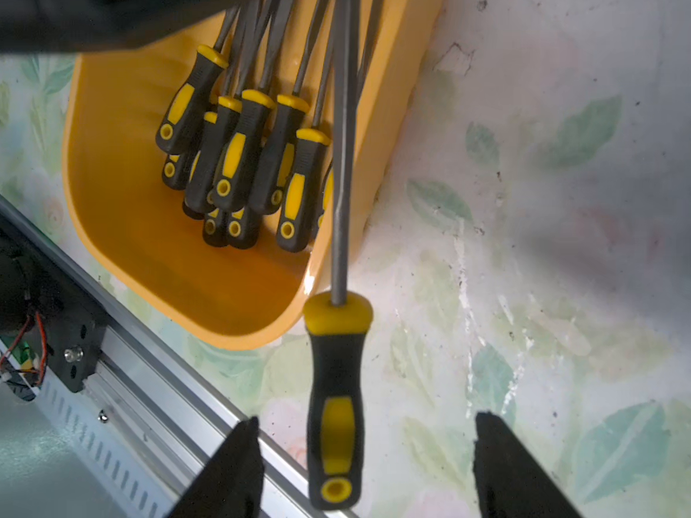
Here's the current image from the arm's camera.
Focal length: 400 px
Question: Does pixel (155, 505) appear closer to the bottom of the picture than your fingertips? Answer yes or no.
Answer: yes

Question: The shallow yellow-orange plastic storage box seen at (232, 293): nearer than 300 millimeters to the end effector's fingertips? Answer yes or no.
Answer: yes

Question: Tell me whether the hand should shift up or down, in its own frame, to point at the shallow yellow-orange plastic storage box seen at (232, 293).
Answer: down

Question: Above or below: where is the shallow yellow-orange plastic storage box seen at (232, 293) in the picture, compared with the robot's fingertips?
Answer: above

